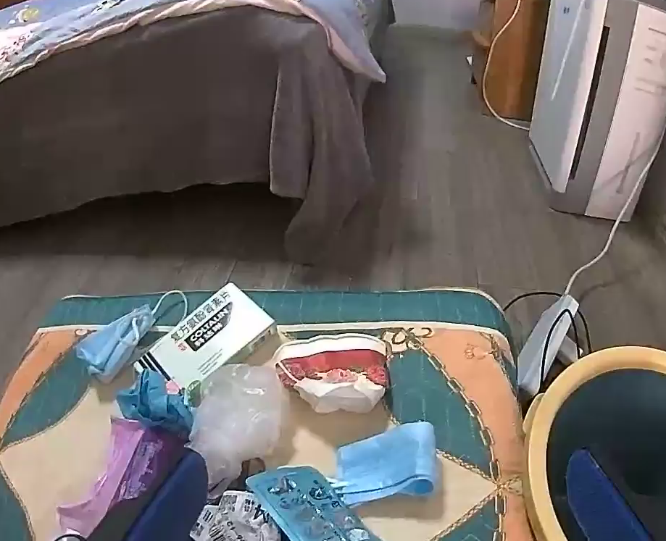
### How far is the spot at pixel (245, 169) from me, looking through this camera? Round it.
82 centimetres

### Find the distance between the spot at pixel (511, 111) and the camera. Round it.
149 centimetres

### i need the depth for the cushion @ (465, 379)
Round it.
36 centimetres

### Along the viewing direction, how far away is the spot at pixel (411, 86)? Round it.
179 centimetres

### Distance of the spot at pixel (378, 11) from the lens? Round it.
130 centimetres

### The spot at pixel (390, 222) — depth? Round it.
98 centimetres

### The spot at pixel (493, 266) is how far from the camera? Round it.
85 centimetres

